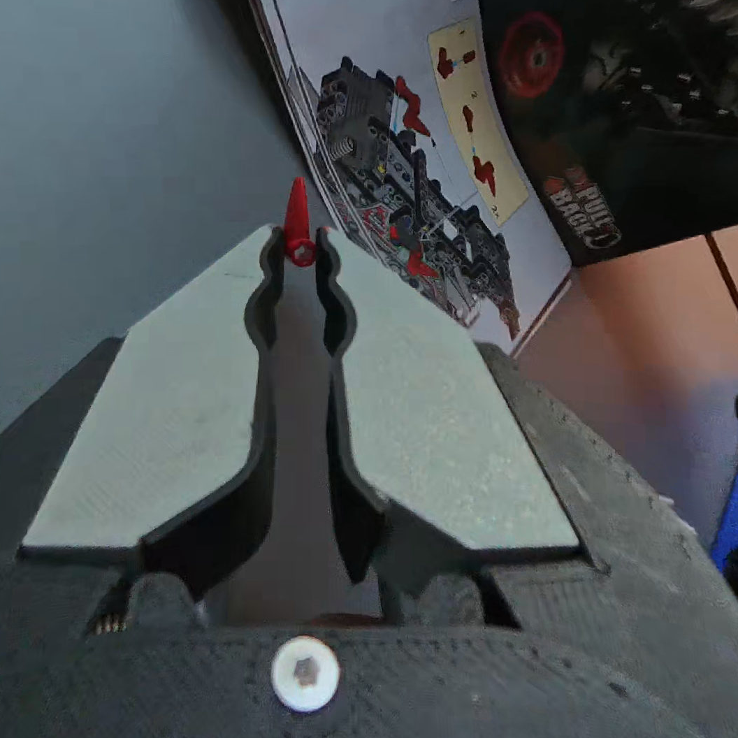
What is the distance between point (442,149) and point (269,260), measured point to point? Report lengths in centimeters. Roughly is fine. 13 centimeters
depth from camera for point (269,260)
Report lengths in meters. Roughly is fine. 0.12 meters
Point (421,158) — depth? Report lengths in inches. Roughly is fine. 8 inches
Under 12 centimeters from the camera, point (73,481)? yes
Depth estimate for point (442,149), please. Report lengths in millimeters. 221 millimeters
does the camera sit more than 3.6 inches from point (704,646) no
